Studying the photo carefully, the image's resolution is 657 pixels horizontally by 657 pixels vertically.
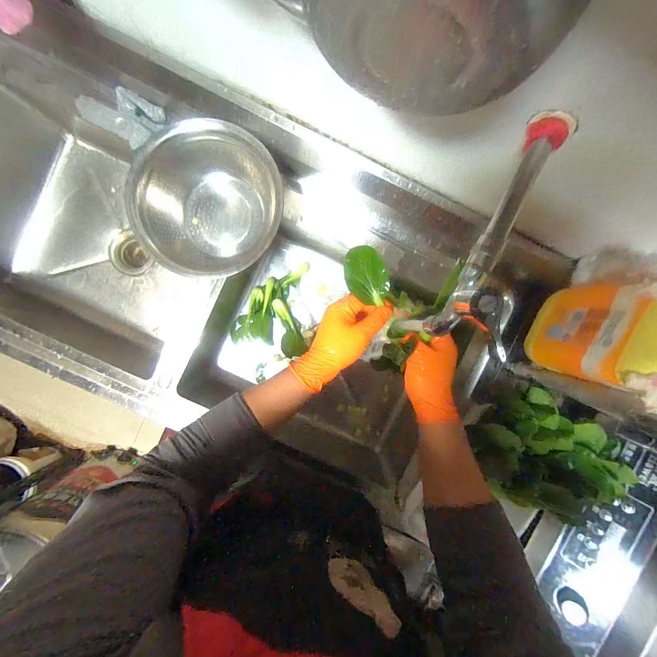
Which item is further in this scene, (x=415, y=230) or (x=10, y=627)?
(x=415, y=230)

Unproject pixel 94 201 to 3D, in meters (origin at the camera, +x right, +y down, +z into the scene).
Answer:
(-0.594, -0.322, 0.751)

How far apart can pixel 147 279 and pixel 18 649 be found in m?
0.73

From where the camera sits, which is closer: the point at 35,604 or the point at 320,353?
the point at 35,604

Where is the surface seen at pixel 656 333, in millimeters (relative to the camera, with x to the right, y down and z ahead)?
(345, 5, 310)

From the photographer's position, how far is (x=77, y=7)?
437 mm

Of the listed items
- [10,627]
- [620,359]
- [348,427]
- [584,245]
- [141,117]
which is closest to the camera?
[10,627]

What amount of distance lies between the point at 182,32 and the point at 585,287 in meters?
0.72

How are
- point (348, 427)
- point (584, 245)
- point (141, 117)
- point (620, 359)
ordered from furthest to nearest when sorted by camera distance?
point (348, 427)
point (141, 117)
point (584, 245)
point (620, 359)

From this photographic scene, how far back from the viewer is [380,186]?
0.48 m

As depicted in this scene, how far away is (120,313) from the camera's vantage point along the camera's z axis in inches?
30.88

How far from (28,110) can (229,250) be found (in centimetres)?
58.0

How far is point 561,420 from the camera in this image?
18.22 inches

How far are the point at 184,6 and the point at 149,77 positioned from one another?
0.13m

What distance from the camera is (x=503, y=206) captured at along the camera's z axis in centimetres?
28.3

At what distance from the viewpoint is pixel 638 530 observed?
49.6cm

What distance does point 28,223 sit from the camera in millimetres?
740

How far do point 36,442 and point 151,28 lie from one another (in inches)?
69.39

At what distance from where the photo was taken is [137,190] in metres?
0.49

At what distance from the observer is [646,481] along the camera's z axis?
501mm

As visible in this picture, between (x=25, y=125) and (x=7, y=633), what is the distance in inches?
38.36

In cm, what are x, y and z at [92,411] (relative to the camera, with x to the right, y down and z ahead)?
(-122.8, 43.0, 153.8)

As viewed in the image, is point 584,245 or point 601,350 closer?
point 601,350
